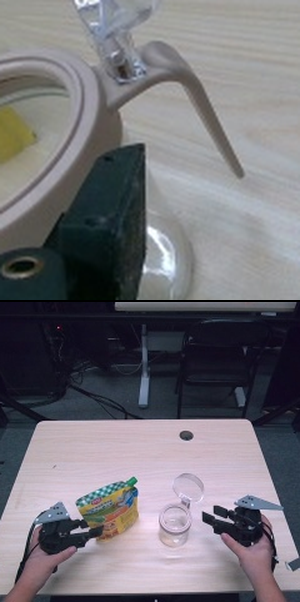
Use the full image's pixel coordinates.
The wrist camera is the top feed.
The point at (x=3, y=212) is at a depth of 0.13 m.
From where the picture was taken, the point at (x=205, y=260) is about 0.20 m away.
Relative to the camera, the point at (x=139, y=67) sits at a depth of 0.15 m.
